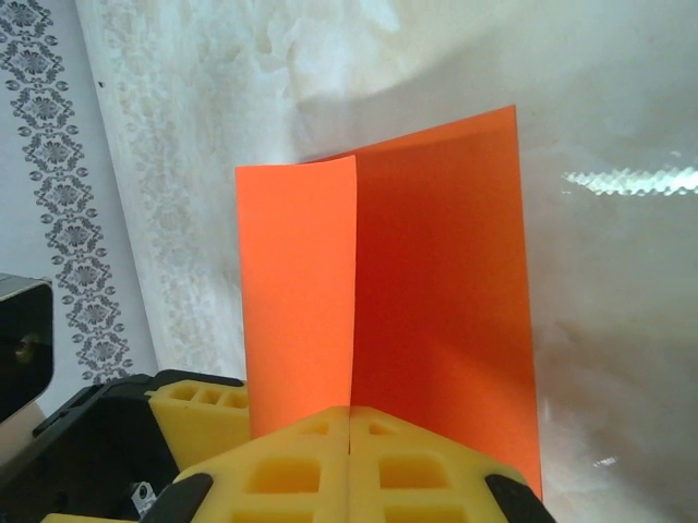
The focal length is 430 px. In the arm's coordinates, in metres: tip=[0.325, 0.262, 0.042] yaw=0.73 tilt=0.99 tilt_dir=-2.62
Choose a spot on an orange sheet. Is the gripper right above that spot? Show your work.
Orange sheet: at (437, 353)
Spot straight below the gripper: (453, 384)
Error right in the image ≈ -0.005 m
Error up in the image ≈ 0.006 m
Image right, in the arm's axes = (cos(yaw), sin(yaw)) = (cos(0.73), sin(0.73)) = (0.745, 0.667)
Image up, in the arm's axes = (-sin(yaw), cos(yaw)) = (-0.667, 0.745)
Move = error right × image right + error up × image up = -0.005 × (0.745, 0.667) + 0.006 × (-0.667, 0.745) = (-0.008, 0.001) m
Goal = tip + move = (0.325, 0.262) + (-0.008, 0.001) = (0.317, 0.263) m
Length of the move = √((-0.008)² + 0.001²) = 0.008 m
Lined up (within 0.02 m)? 0.008 < 0.02, so yes
